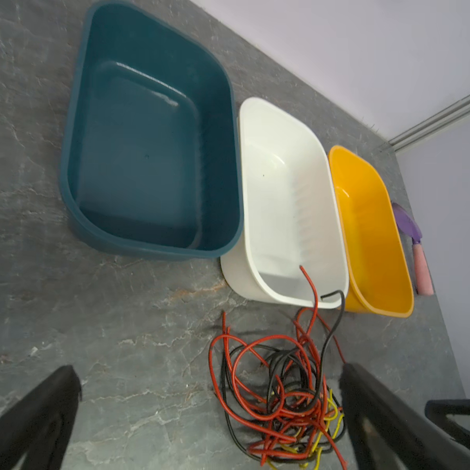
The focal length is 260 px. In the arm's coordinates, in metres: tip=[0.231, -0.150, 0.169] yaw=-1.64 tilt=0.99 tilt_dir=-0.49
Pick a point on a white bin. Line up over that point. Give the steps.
White bin: at (291, 235)
Going straight down, the gripper lands at: (96, 367)
Gap right in the image ≈ 0.250 m
Gap up in the image ≈ 0.158 m
Image right, in the arm's axes = (cos(yaw), sin(yaw)) = (cos(-1.64), sin(-1.64)) = (-0.069, -0.998)
Image up, in the arm's axes = (-sin(yaw), cos(yaw)) = (0.998, -0.069)
Move = gap right × image right + gap up × image up = 0.250 × (-0.069, -0.998) + 0.158 × (0.998, -0.069) = (0.140, -0.260) m
Target = tip + move = (0.231, -0.150) + (0.140, -0.260) = (0.371, -0.410) m
Distance to move = √(0.140² + (-0.260)²) = 0.295 m
Lined up before the move (within 0.02 m)? 0.295 ≥ 0.02, so no
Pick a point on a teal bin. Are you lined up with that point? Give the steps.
Teal bin: at (150, 162)
Going straight down, the gripper lands at: (96, 367)
Gap right in the image ≈ 0.026 m
Gap up in the image ≈ 0.196 m
Image right, in the arm's axes = (cos(yaw), sin(yaw)) = (cos(-1.64), sin(-1.64)) = (-0.069, -0.998)
Image up, in the arm's axes = (-sin(yaw), cos(yaw)) = (0.998, -0.069)
Move = gap right × image right + gap up × image up = 0.026 × (-0.069, -0.998) + 0.196 × (0.998, -0.069) = (0.194, -0.039) m
Target = tip + move = (0.231, -0.150) + (0.194, -0.039) = (0.425, -0.189) m
Distance to move = √(0.194² + (-0.039)²) = 0.198 m
Lined up (within 0.02 m)? 0.198 ≥ 0.02, so no
